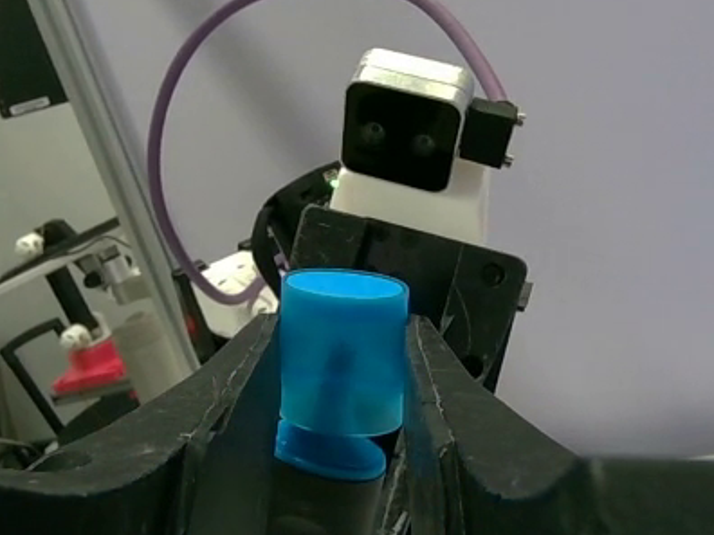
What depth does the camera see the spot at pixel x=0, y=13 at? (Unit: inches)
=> 35
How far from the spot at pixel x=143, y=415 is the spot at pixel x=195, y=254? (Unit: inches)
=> 29
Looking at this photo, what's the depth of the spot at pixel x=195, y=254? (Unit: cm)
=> 80
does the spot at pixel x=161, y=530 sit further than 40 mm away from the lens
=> yes
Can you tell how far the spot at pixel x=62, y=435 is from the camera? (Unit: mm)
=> 2054
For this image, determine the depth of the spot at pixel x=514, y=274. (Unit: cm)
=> 23
